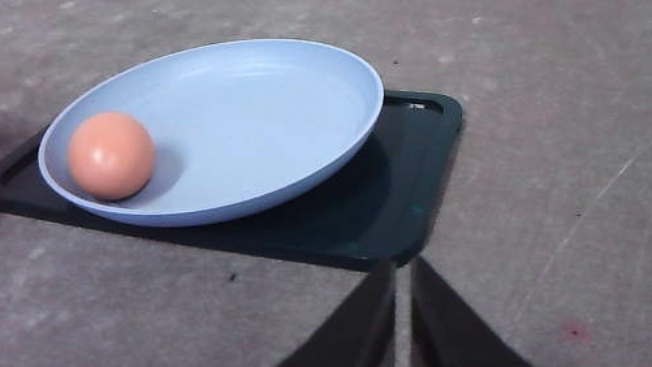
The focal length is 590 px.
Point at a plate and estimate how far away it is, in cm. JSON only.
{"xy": [251, 121], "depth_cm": 38.5}
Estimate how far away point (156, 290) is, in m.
0.280
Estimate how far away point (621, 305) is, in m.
0.262
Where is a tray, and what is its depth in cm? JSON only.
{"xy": [367, 216], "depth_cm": 31.1}
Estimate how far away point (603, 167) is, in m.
0.348
